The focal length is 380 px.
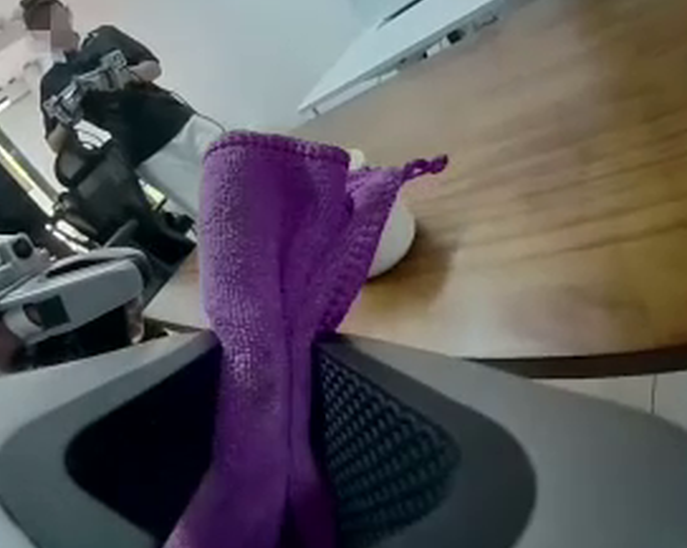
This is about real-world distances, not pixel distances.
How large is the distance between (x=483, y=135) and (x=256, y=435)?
40.8 centimetres

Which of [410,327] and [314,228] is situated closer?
[314,228]

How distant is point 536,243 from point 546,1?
0.506m

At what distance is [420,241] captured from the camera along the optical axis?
37.1 cm

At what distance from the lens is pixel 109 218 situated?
1426 mm

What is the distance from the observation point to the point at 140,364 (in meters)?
0.080

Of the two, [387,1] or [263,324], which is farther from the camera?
[387,1]

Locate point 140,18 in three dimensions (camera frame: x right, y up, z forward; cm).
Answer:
(-171.5, 210.2, 241.8)

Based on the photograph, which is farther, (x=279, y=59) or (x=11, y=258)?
(x=279, y=59)

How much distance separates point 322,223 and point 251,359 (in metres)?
0.043

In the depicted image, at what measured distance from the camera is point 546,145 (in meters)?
0.333

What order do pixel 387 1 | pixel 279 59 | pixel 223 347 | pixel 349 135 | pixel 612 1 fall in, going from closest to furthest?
pixel 223 347
pixel 612 1
pixel 349 135
pixel 387 1
pixel 279 59

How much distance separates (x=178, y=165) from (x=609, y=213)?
1670 mm

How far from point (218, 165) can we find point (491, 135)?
379 mm

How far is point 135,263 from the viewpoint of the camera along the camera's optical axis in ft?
0.738

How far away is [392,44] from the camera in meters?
0.857

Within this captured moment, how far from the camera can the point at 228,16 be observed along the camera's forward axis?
2.114 m

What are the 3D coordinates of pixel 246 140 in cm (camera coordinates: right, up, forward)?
(-2.8, 3.8, 10.3)

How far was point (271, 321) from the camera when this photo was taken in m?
0.106

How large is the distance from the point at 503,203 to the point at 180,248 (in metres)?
1.421

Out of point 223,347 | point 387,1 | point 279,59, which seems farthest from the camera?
point 279,59

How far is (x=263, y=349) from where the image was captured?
10.4cm

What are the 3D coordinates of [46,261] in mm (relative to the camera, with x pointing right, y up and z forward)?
(-240, -4, 260)
